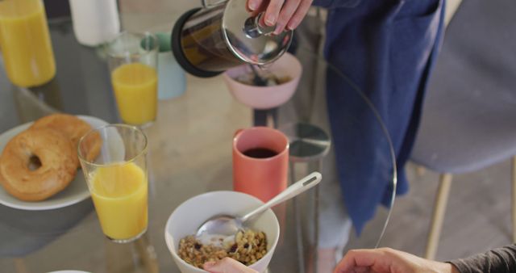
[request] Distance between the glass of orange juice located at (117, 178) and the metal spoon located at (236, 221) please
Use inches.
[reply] 6.3 in
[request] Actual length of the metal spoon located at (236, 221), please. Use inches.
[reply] 6.9 in
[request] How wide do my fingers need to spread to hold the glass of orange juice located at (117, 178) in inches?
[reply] 3.0 in
